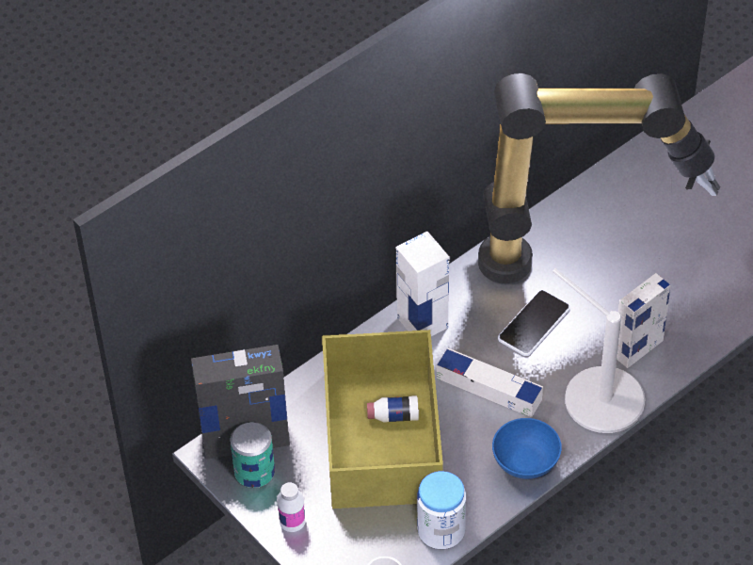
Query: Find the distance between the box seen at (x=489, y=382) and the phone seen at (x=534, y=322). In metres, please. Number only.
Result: 0.19
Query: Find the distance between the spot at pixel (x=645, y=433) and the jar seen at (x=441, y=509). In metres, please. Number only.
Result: 1.09
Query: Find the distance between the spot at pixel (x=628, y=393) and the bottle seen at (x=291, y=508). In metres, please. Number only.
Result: 0.68
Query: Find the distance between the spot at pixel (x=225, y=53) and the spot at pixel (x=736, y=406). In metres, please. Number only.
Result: 1.63
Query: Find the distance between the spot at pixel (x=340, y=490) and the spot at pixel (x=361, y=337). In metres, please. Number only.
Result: 0.30
